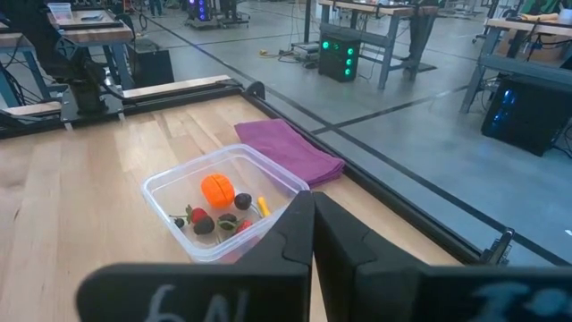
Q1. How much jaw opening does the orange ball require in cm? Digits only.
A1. 4.1

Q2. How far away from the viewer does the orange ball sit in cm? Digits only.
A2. 41.1

